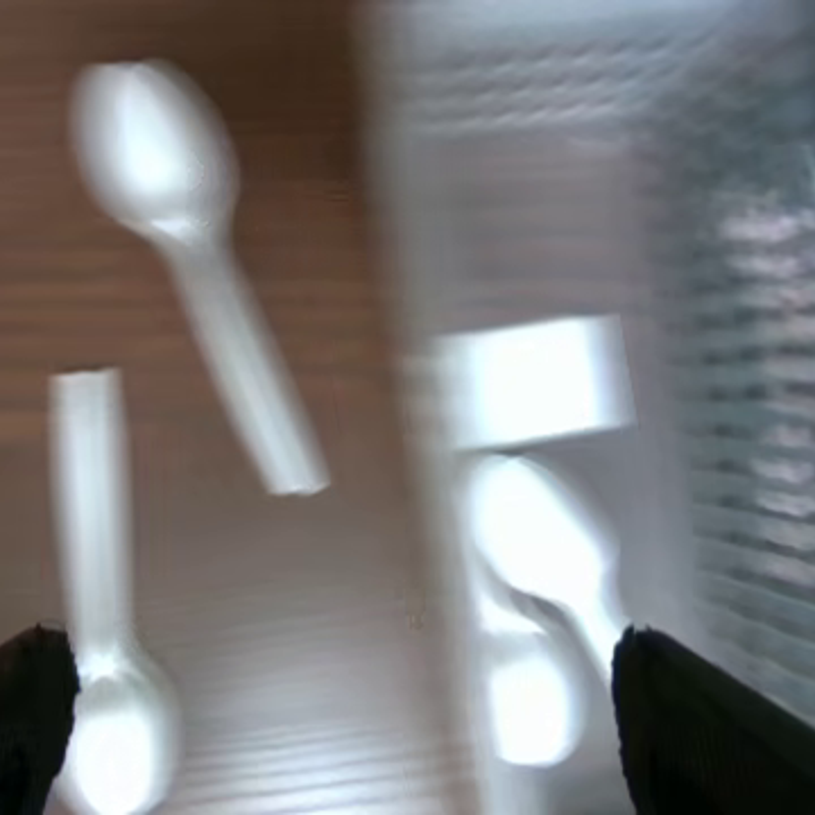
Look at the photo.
How far off is the white spoon at x=152, y=143 from the fingertips in each gripper direction?
Options: right 6.6 cm / down 4.1 cm / forward 21.0 cm | left 6.6 cm / up 4.1 cm / forward 21.0 cm | right 6.6 cm / up 4.1 cm / forward 21.0 cm | left 6.6 cm / down 4.1 cm / forward 21.0 cm
left 6.6 cm / up 4.1 cm / forward 21.0 cm
